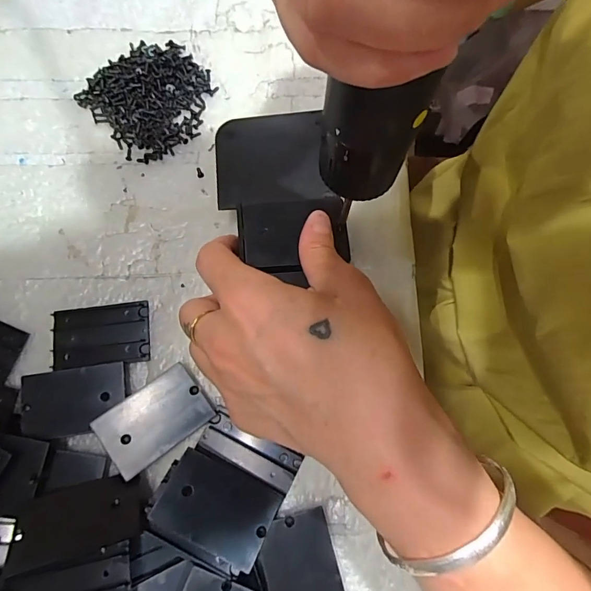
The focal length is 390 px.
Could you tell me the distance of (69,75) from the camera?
0.891ft

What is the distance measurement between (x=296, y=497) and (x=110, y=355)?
0.429ft

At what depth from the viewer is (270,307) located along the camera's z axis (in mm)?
153

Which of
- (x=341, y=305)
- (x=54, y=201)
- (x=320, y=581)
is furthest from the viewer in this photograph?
(x=54, y=201)

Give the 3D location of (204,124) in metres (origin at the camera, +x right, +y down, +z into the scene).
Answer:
(-0.061, -0.114, 0.262)

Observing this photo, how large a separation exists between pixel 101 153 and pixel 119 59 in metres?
0.07

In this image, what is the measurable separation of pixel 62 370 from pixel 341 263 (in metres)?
0.17

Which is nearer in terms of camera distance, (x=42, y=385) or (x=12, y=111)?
(x=42, y=385)

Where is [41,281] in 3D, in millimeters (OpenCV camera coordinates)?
(-155, -9, 239)

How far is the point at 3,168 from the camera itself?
0.844 feet

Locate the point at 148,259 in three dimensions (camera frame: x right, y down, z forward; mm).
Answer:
(-91, -22, 243)

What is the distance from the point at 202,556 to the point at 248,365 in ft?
0.34

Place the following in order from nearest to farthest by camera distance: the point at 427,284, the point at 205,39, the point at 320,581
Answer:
the point at 320,581 → the point at 205,39 → the point at 427,284

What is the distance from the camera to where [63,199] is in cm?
25.2

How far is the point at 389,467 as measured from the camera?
129 mm

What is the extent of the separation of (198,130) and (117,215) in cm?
7.8

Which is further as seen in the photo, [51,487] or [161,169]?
[161,169]

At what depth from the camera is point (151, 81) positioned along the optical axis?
0.26 metres

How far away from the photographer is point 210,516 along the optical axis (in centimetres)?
19.4

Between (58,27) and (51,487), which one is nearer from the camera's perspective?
(51,487)

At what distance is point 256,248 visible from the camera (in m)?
0.21

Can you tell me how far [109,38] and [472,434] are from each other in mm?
397

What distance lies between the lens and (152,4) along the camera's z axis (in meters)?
0.28
